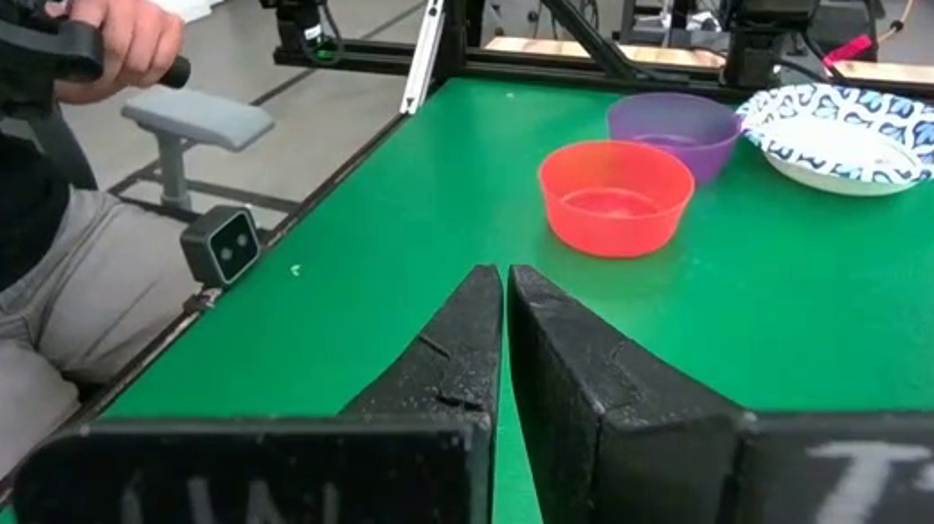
Input: If I push the bowl at pixel (618, 184) from its left side, will it move away from the centre or toward the centre of the photo?
A: away from the centre
B: toward the centre
Output: A: away from the centre
Input: After the wrist spins the camera 360 degrees about its viewing axis, where does the bowl at pixel (618, 184) appear, left or right?
A: right
B: left
Output: A: right
